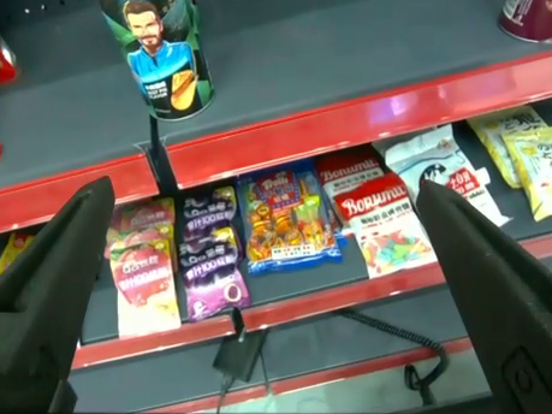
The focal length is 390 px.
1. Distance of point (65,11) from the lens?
49.6 centimetres
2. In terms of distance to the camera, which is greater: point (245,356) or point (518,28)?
point (245,356)
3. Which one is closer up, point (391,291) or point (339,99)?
point (339,99)
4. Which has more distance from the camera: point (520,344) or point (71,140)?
point (71,140)
